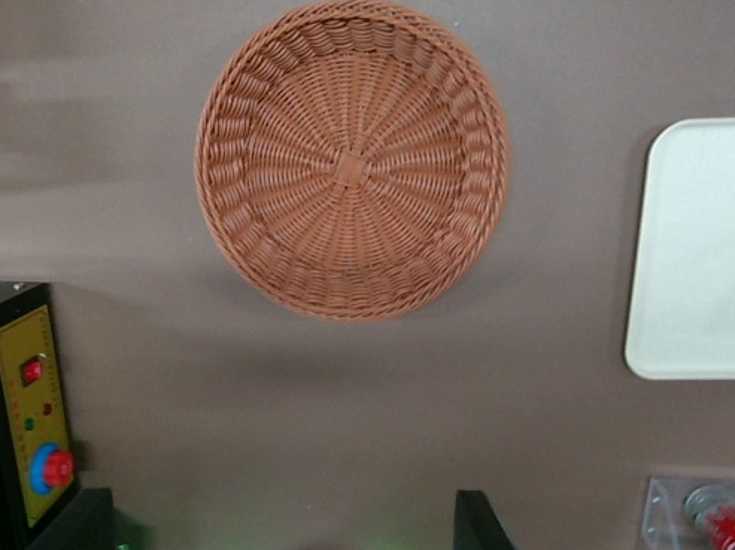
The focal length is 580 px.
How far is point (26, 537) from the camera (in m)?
0.636
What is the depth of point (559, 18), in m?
0.531
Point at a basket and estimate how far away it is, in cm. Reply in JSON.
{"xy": [352, 155], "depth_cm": 57.3}
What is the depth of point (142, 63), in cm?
57.8
